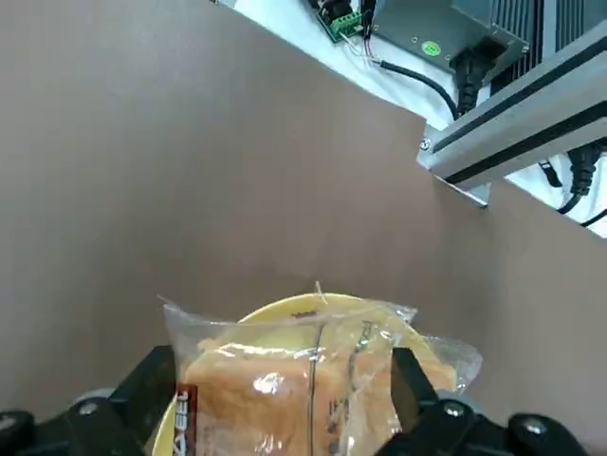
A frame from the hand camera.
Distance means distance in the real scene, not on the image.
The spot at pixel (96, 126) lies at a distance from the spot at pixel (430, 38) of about 0.264 m.
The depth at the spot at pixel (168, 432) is 0.178 m.
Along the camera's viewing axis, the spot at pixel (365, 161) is 0.275 m out.
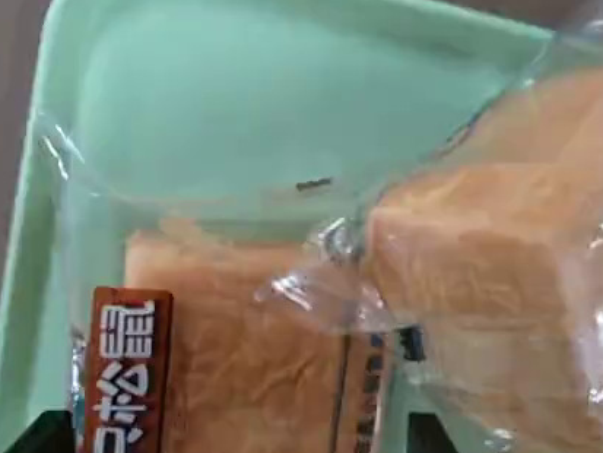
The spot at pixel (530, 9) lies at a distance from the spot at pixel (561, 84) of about 0.043 m.
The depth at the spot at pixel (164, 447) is 0.145 m.
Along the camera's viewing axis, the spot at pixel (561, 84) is 0.149 m out.
